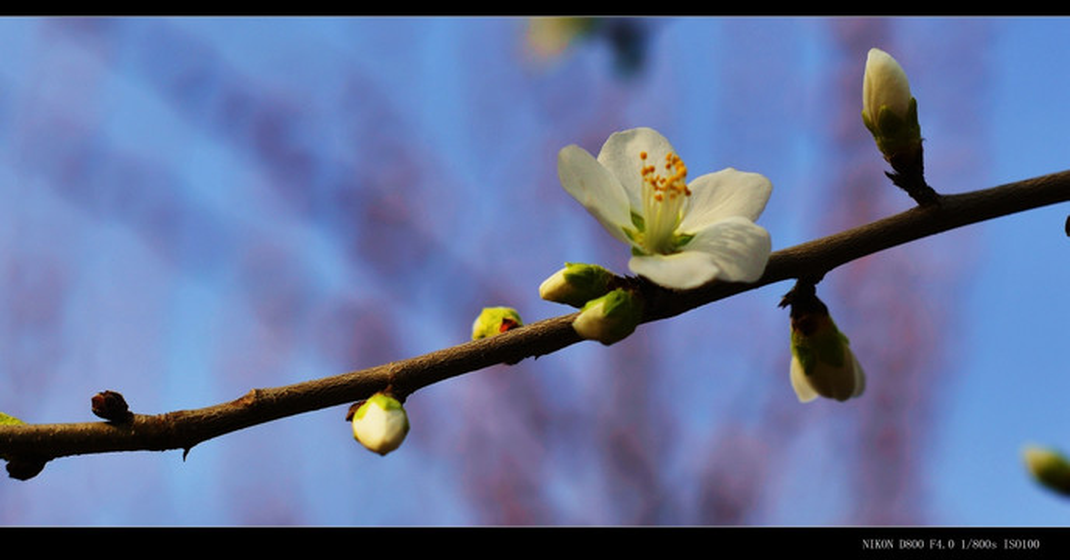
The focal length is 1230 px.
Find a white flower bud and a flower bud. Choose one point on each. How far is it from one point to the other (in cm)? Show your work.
White flower bud: at (888, 106), depth ~ 13.1 cm
Flower bud: at (820, 352), depth ~ 13.2 cm
Offset in the image plane ~ 2.7 cm
Depth offset = 13.2 - 13.1 = 0.1 cm
Straight-line distance = sqrt(offset in the image plane**2 + depth offset**2) = sqrt(2.7**2 + 0.1**2) = 2.7 cm
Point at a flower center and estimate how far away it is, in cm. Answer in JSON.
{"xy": [663, 203], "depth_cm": 13.3}
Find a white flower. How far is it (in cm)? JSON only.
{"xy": [671, 210], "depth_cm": 13.3}
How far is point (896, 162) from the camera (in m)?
0.130
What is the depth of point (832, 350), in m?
0.132
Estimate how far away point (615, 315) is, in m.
0.118
